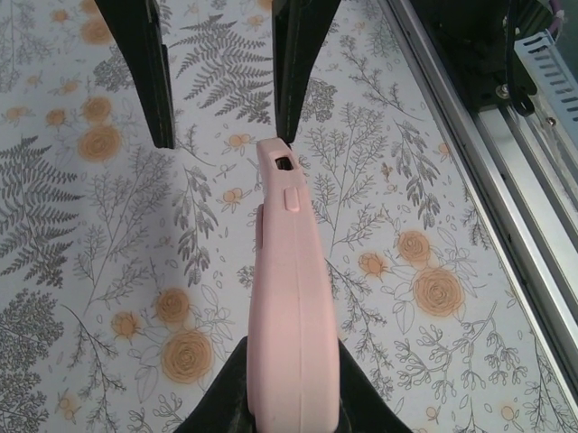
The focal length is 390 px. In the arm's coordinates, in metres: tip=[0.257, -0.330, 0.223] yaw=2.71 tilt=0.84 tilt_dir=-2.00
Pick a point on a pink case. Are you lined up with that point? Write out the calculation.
Pink case: pixel (293, 358)
Where the gripper would land if lowered straight down: (289, 356)
Offset right in the image ≈ 0.001 m
Offset up in the image ≈ -0.002 m
Image right, in the arm's axes = (cos(yaw), sin(yaw)) = (cos(2.71), sin(2.71)) = (-0.908, 0.418)
Image up, in the arm's axes = (-sin(yaw), cos(yaw)) = (-0.418, -0.908)
Move = offset right × image right + offset up × image up = 0.001 × (-0.908, 0.418) + (-0.002) × (-0.418, -0.908) = (0.000, 0.002) m
Target = tip + move = (0.257, -0.330) + (0.000, 0.002) = (0.257, -0.328) m
Distance to move = √(0.000² + 0.002²) = 0.002 m
Lined up (within 0.02 m)? 0.002 < 0.02, so yes
